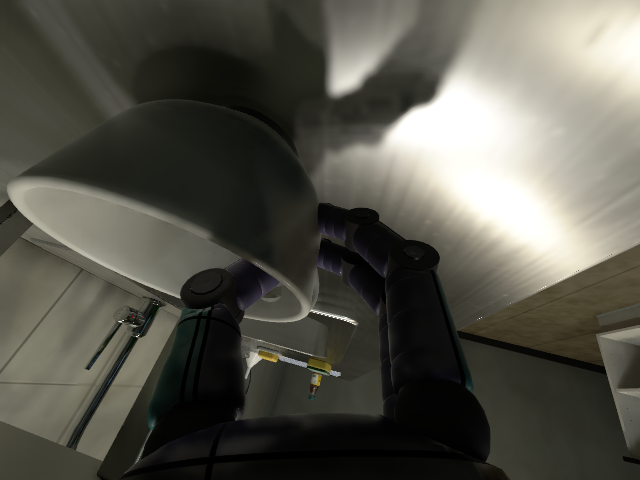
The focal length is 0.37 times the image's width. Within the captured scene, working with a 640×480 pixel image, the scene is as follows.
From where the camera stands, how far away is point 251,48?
0.256 ft

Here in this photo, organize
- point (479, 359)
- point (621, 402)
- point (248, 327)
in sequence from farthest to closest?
point (479, 359), point (621, 402), point (248, 327)

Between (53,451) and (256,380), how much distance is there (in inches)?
76.29

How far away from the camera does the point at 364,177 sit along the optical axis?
0.111 metres

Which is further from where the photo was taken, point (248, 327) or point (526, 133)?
point (248, 327)

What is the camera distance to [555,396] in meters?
2.634

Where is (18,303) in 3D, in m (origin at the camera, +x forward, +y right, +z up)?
(0.409, -0.486, -0.102)

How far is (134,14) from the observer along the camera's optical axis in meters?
0.078

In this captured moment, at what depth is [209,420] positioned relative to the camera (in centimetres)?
4.1

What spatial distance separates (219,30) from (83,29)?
5.2 cm

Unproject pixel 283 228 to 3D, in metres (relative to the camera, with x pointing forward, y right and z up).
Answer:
(0.064, -0.009, 0.003)

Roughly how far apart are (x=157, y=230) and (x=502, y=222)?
0.154 m

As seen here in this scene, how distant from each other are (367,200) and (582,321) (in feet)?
9.562

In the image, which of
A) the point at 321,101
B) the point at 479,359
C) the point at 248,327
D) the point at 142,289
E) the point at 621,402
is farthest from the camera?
the point at 479,359

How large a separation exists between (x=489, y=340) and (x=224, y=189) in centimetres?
365.9

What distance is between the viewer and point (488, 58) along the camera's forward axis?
0.066 m

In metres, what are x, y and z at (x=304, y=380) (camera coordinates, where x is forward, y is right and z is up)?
(2.757, -0.168, -1.524)

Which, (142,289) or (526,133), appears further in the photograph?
(142,289)

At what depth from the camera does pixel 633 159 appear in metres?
0.077

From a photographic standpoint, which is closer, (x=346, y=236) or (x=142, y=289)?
(x=346, y=236)

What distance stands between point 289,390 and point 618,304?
280.3 cm

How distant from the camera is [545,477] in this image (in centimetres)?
231.7

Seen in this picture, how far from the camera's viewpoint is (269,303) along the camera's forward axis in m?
0.113
